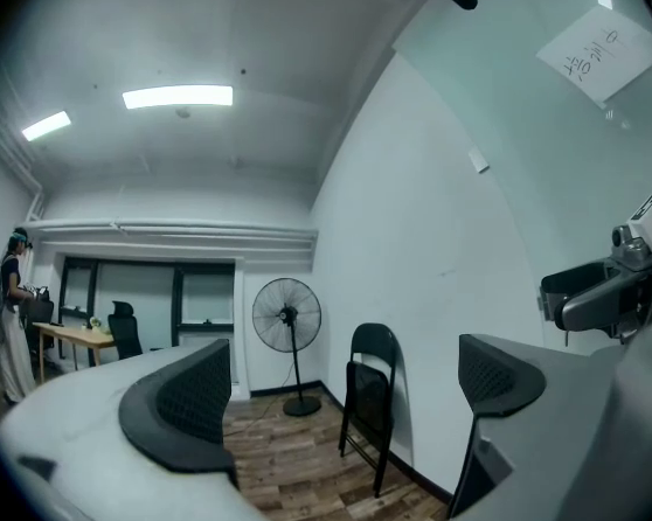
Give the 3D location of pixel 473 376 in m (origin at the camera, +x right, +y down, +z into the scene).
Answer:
(0.084, 0.070, 0.072)

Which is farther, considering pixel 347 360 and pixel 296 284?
pixel 296 284

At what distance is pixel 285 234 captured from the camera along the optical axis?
2.232m

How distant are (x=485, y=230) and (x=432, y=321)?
15.74 inches

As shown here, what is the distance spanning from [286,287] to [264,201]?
1.403m

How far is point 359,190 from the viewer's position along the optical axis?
4.056ft

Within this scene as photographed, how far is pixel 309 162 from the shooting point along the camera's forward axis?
8.808 feet

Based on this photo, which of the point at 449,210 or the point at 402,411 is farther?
the point at 402,411

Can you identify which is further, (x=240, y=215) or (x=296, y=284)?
(x=240, y=215)

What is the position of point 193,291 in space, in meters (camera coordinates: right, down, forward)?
(-1.903, 0.446, 2.267)

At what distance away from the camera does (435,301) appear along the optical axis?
608 millimetres

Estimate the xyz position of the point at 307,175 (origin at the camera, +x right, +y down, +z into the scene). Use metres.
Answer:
(-0.336, -1.469, 2.911)

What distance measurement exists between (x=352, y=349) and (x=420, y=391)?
54.7 centimetres

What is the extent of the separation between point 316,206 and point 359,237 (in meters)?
1.422

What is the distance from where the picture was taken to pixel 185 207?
2133mm

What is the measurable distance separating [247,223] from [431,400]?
216.7 cm

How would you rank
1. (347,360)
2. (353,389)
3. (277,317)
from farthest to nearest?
(277,317) → (347,360) → (353,389)

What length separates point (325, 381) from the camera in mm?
1942

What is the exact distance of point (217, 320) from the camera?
7.461 feet

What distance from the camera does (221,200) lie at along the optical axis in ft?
7.655

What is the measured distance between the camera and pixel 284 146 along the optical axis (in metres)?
2.343

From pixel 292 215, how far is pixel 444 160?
90.97 inches

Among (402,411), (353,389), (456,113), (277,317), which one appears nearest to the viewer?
(456,113)
